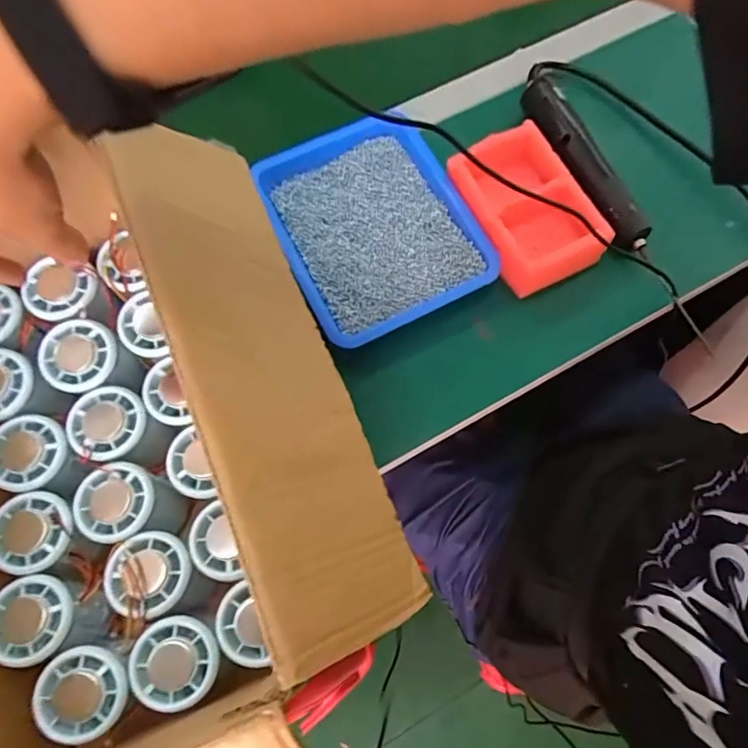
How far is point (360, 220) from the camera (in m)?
0.458
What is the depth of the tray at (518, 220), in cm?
46.1
